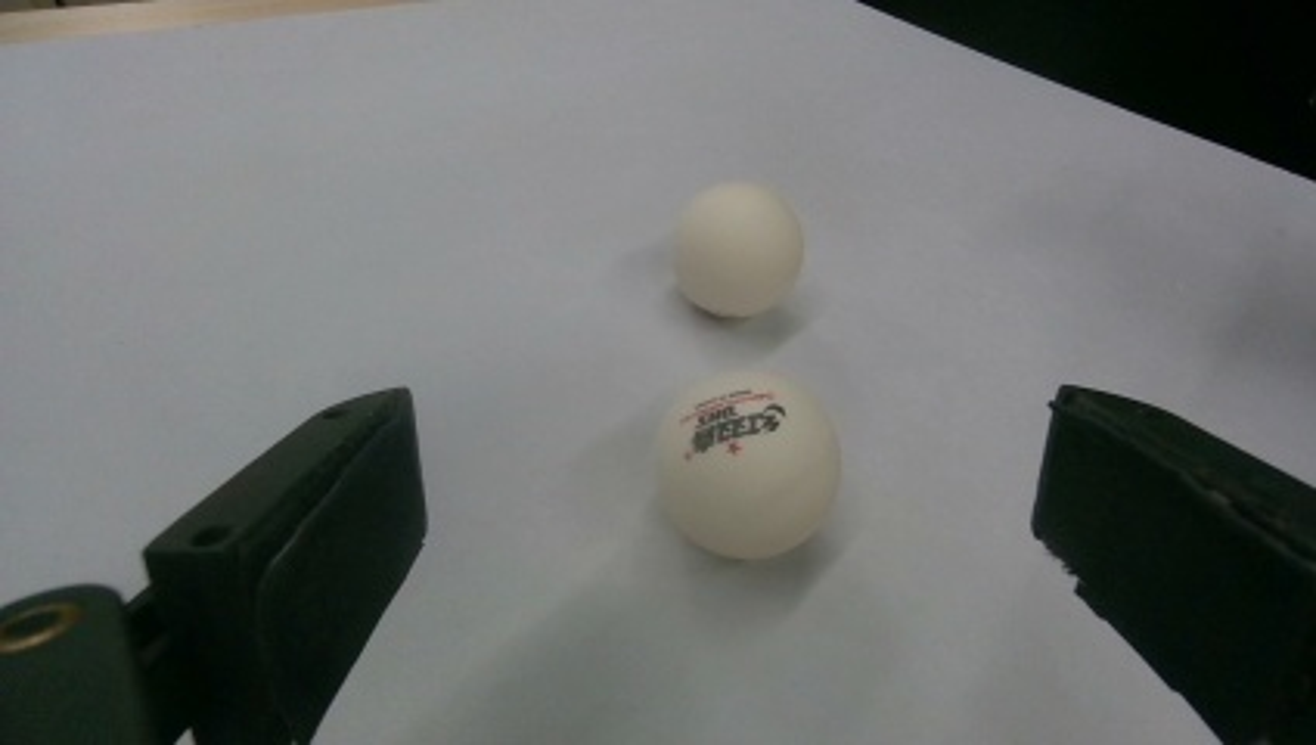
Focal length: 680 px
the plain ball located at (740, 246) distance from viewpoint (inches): 7.4
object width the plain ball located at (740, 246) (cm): 3.6
